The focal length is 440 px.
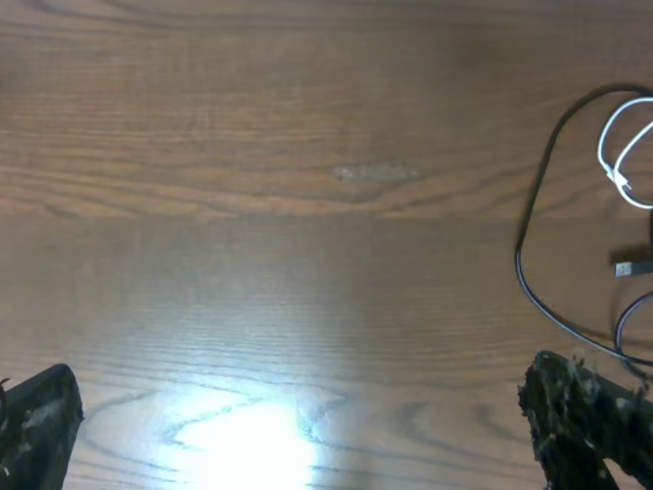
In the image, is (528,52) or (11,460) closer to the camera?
(11,460)

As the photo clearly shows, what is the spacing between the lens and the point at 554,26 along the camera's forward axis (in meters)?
0.450

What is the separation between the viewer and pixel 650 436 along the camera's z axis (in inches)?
2.60

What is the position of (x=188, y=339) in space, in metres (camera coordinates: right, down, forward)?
(-0.141, 0.096, 0.440)

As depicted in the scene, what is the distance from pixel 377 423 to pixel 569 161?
0.317 m

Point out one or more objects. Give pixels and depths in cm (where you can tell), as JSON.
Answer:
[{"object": "small plug", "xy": [629, 267], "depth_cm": 43.8}, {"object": "cables", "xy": [523, 266]}, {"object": "thin white cable", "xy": [607, 162]}]

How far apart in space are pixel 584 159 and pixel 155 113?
43.1cm

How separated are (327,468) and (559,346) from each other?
0.255 m

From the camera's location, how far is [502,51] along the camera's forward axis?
0.449m

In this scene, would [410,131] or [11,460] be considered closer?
[11,460]

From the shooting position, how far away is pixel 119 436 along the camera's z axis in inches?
17.18

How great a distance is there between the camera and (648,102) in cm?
44.8

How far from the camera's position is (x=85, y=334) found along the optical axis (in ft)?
1.442

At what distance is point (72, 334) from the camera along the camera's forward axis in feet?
1.441

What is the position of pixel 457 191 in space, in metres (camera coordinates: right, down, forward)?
(0.128, -0.053, 0.445)

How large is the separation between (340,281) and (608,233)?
0.857 feet

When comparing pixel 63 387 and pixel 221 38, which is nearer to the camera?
pixel 63 387

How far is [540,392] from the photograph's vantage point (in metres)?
0.093
